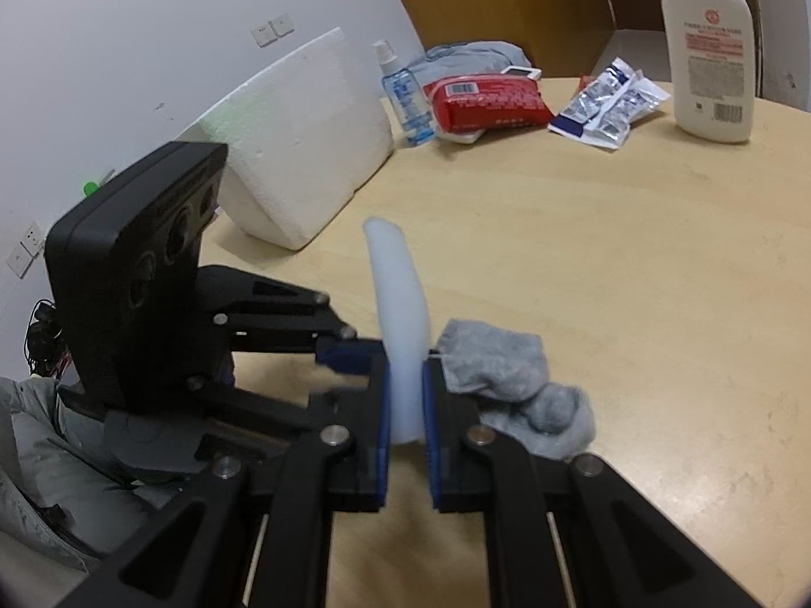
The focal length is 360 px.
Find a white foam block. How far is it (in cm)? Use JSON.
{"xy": [306, 131], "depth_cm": 30.1}
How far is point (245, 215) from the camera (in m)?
0.35
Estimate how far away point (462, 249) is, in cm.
24.4
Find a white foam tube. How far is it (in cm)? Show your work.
Location: (399, 295)
Endpoints: (381, 331), (429, 324)
Size in the image = sqrt((429 - 381)^2 + (331 - 324)^2) = 49 px
True size: about 1.8 cm
Distance from the camera = focal length * true size / size in the image = 360 * 1.8 / 49 = 13.2 cm
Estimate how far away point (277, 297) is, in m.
0.17
